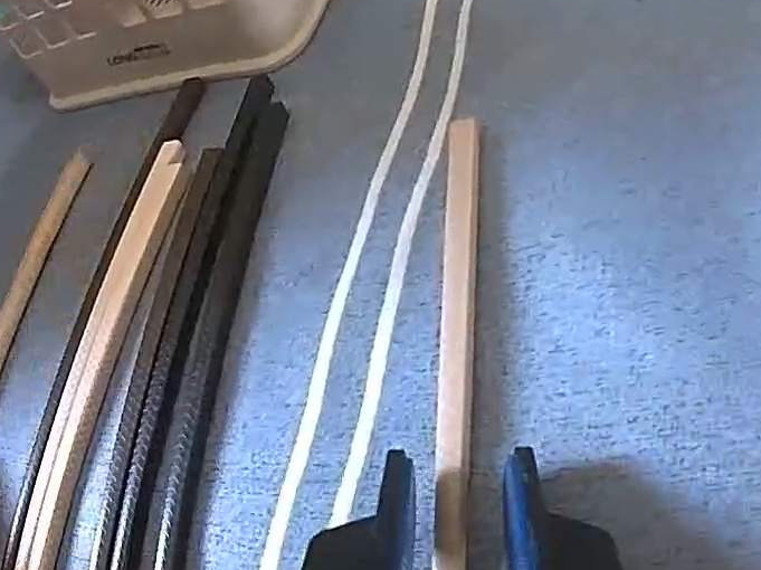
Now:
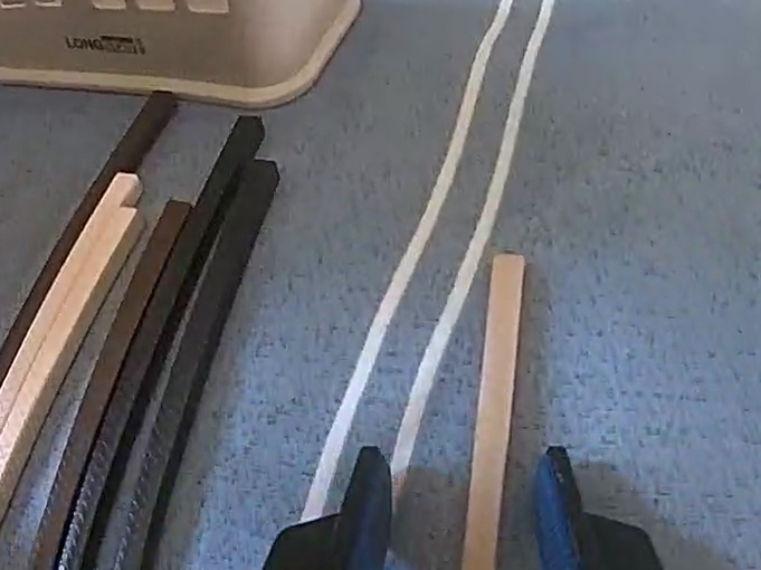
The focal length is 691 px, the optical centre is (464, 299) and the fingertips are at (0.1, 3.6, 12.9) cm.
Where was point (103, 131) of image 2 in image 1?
[149, 120]
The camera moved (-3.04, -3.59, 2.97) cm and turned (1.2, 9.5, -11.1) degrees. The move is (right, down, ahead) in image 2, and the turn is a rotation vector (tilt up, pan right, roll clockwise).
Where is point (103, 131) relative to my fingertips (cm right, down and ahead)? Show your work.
Match in image 1: (149, 120)
Lens distortion: too large to triangulate
Estimated depth ~ 18.1 cm
Right of the camera ~ -10.7 cm
Down from the camera ~ -5.0 cm
Offset = (right, down, depth) - fingertips = (-10.7, -5.0, 18.1) - (0.1, 3.6, 12.9) = (-10.8, -8.6, 5.2) cm
Would the fingertips close on that exact spot? no
